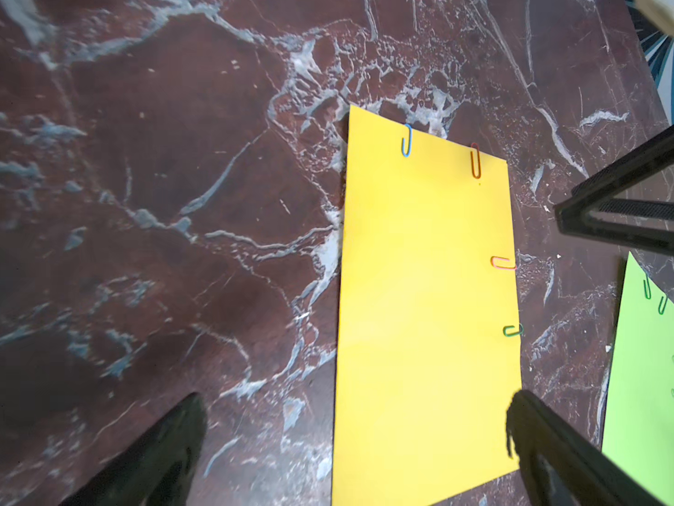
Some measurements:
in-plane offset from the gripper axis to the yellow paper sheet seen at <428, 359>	4 cm right, 7 cm down
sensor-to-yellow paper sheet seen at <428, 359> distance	19 cm
